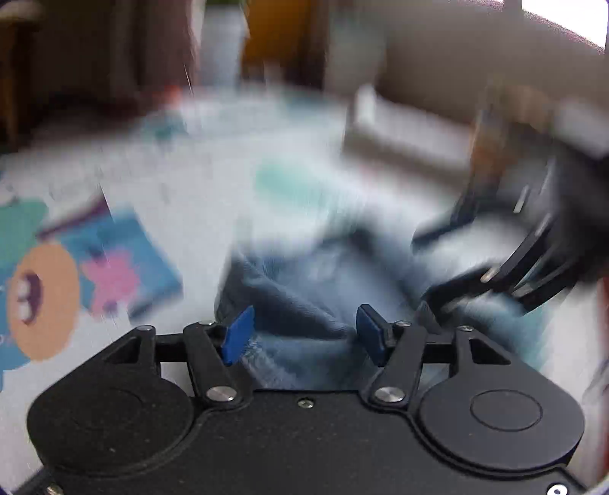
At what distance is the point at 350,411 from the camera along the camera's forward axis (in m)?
0.055

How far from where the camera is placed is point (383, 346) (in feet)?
0.315

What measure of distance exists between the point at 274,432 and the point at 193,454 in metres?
0.017

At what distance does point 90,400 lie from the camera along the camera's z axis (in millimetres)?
45

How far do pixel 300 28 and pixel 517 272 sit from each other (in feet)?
6.185

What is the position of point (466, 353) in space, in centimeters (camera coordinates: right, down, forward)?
(4.9, 3.2, 7.3)

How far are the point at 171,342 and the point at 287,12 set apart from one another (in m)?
1.860

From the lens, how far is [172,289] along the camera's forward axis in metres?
0.235

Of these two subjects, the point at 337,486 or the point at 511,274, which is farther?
the point at 511,274

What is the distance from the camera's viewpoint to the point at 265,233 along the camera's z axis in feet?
1.040

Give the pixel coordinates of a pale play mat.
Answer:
(183, 179)

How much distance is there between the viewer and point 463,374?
0.062 metres

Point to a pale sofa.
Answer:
(412, 127)

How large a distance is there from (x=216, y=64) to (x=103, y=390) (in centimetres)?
123.4

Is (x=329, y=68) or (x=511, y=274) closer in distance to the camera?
(x=511, y=274)

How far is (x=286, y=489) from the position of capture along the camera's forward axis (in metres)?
0.036

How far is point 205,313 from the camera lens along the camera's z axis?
221 millimetres

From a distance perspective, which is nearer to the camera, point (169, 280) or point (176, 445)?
point (176, 445)

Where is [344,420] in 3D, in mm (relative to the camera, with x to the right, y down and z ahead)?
(8, 37, 52)
